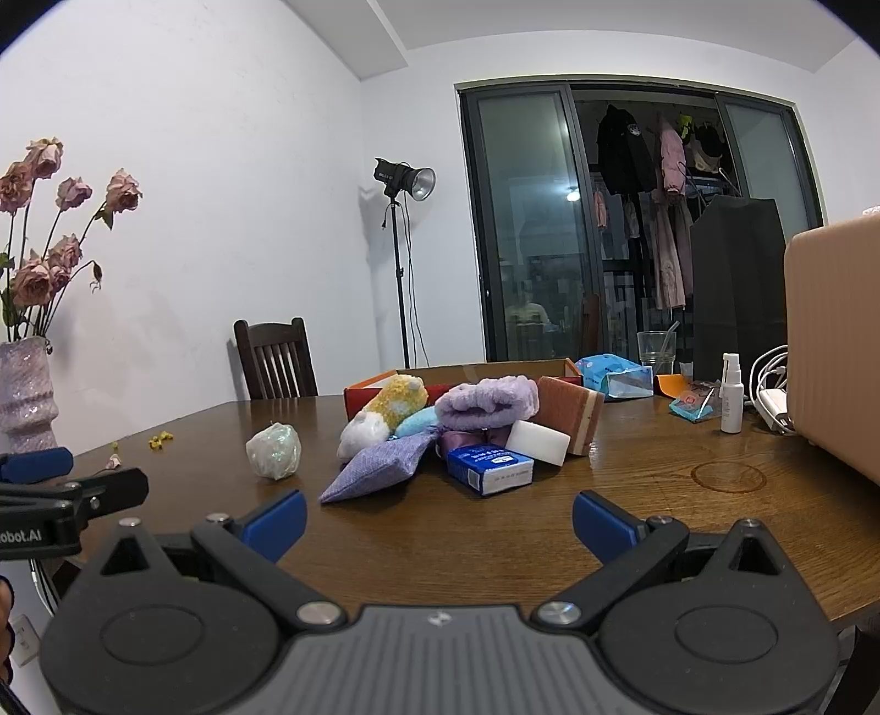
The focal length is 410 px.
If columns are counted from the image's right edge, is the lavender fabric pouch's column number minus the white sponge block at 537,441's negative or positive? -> positive
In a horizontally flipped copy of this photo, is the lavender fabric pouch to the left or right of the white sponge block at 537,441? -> right
